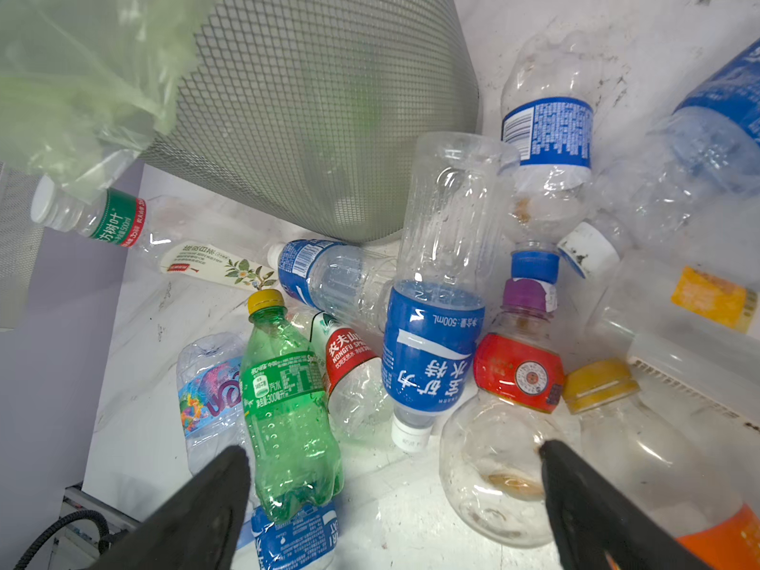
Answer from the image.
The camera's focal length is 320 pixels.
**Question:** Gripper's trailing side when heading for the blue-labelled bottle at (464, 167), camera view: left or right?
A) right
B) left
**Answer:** B)

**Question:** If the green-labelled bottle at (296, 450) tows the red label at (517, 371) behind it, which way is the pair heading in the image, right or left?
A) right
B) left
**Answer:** B)

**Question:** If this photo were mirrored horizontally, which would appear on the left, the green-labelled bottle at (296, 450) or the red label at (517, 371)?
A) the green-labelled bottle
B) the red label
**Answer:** B)

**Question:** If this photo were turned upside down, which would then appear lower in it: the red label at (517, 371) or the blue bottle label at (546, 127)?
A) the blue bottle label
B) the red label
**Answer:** A)

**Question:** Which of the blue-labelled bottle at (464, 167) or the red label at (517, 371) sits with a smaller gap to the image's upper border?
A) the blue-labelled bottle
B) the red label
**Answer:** A)

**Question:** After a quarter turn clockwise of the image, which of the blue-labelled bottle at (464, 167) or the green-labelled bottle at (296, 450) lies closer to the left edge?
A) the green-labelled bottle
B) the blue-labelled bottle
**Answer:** A)

